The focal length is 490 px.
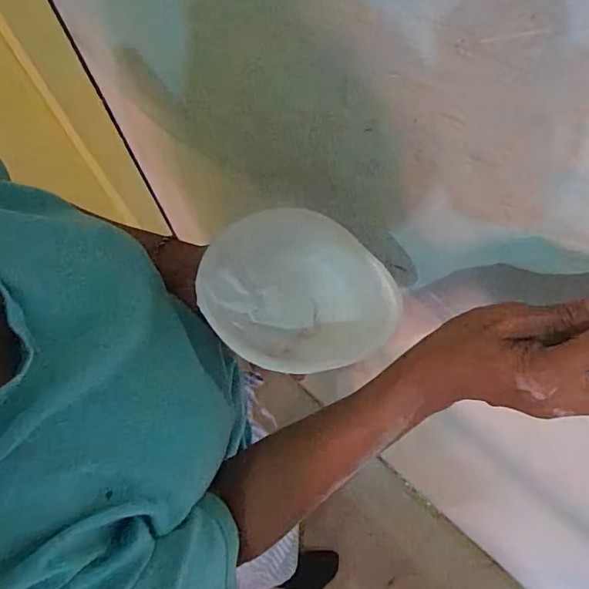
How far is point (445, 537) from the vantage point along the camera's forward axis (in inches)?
46.54

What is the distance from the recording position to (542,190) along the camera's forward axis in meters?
0.275

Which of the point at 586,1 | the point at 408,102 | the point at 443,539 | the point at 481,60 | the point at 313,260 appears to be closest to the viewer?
the point at 586,1

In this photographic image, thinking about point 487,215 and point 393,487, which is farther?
point 393,487

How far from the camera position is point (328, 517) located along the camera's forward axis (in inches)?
51.22

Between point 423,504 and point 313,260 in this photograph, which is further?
point 423,504

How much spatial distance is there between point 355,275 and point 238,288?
10.4cm

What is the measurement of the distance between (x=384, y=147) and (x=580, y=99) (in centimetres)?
14.8

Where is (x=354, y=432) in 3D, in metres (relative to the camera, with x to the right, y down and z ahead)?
(0.040, 0.093, 0.332)

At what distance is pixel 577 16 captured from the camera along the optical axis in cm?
20.1

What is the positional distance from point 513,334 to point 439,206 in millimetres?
120

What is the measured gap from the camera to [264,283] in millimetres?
406

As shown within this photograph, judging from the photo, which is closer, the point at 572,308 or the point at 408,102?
the point at 572,308

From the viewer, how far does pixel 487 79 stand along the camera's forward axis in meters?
0.254

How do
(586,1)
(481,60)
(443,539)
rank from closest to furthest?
(586,1)
(481,60)
(443,539)

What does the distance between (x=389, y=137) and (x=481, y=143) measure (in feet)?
0.247

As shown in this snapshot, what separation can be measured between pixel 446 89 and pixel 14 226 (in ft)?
0.834

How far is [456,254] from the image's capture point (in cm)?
37.8

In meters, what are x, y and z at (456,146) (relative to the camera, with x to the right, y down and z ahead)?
(0.099, -0.091, 0.302)

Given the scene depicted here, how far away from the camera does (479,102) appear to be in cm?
26.8

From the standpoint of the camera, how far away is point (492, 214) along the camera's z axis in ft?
1.046

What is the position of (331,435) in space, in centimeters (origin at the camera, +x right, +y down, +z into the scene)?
(2.5, 9.8, 34.1)

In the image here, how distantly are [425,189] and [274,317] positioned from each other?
0.153 meters
